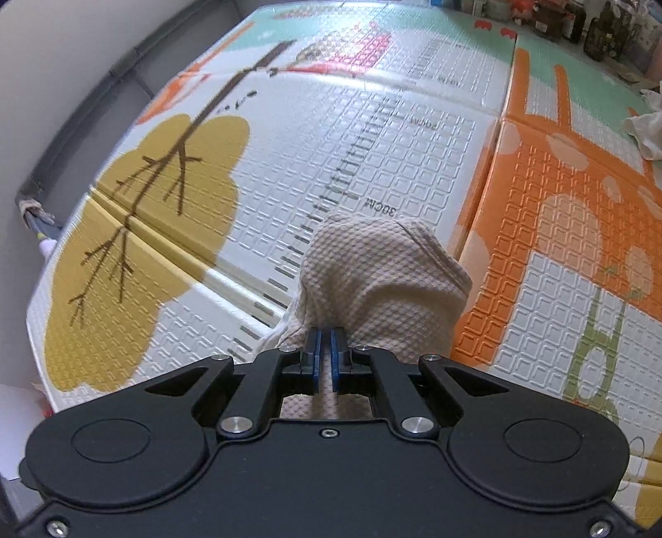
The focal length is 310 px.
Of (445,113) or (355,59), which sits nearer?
(445,113)

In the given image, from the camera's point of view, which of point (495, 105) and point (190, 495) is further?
point (495, 105)

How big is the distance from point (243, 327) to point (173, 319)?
7.7cm

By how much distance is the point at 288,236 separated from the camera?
0.867 feet

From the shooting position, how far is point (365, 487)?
0.130ft

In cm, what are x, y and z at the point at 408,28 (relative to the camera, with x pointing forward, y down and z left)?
(38.1, -37.9, -12.7)

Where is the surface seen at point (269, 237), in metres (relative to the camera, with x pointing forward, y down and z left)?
(0.268, -0.022, 0.054)

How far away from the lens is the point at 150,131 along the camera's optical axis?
41.8 centimetres

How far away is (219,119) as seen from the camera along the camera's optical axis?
0.358 metres

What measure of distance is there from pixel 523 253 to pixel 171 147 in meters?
0.432

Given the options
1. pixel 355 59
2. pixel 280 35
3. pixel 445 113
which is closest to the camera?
pixel 445 113

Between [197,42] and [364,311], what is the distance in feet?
5.663

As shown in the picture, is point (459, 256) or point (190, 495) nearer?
point (190, 495)

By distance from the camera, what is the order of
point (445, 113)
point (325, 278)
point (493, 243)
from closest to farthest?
point (325, 278) < point (493, 243) < point (445, 113)

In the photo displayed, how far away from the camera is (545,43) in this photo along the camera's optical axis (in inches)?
13.05

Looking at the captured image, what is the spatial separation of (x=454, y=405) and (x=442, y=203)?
21.5cm

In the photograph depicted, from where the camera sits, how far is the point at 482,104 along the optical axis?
0.955 ft

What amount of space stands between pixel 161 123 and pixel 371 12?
422 mm

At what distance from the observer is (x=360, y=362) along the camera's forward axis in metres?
0.095

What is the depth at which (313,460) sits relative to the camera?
0.151 ft

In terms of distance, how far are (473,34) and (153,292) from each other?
0.576 meters

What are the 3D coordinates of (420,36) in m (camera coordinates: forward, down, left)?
(0.367, -0.348, -0.139)

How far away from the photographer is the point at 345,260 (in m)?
0.132
